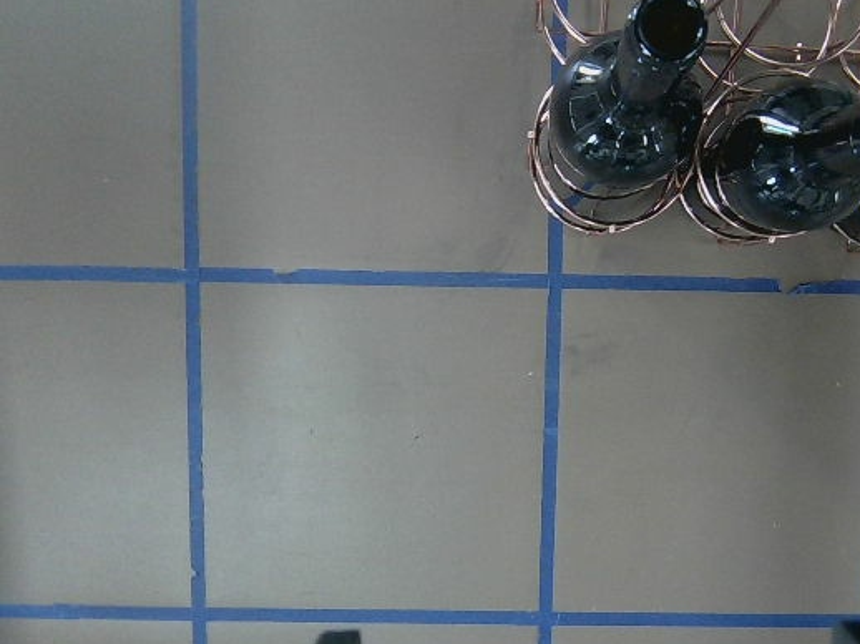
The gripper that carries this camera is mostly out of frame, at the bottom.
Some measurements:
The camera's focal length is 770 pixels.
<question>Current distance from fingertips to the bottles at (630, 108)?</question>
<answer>9.3 inches.</answer>
